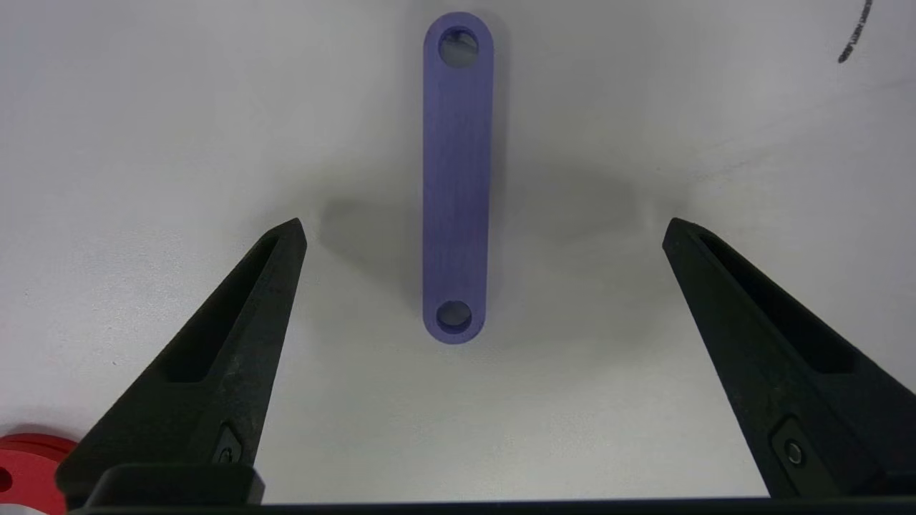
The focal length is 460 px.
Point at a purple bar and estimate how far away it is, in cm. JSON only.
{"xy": [459, 179], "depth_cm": 12.3}
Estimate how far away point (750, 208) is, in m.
0.13
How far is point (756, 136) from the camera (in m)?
0.13
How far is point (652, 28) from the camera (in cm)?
12.4
